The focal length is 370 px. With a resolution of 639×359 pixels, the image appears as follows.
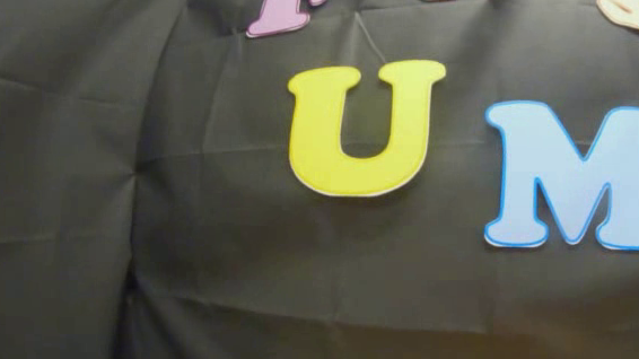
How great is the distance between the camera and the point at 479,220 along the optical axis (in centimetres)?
63.2

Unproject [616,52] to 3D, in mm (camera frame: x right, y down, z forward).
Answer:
(649, -394, 594)

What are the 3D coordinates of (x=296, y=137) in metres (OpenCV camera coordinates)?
(-0.059, -0.116, 0.868)

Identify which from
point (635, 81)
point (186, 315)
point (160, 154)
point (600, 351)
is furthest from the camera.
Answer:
point (160, 154)

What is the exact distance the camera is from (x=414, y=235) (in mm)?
675

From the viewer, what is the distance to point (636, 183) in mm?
499

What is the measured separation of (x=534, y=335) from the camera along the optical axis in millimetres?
518

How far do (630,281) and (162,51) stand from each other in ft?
5.292

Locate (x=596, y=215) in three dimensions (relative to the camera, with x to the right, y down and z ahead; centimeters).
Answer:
(51.0, 5.6, 52.6)

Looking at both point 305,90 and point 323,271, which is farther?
point 305,90

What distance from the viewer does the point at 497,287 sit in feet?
1.897

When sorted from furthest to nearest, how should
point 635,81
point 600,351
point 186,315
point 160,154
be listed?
point 160,154
point 186,315
point 635,81
point 600,351

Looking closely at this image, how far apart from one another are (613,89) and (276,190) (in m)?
0.807

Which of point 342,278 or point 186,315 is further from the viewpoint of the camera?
point 186,315

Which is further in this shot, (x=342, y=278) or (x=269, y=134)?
(x=269, y=134)

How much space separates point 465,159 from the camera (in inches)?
26.66

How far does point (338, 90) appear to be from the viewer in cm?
86.8

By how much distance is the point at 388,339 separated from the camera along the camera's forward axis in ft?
2.091

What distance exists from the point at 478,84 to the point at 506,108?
0.325 feet

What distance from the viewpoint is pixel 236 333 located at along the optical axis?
784 mm

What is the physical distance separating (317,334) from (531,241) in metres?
0.492

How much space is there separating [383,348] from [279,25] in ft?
3.669

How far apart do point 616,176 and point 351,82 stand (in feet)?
2.102
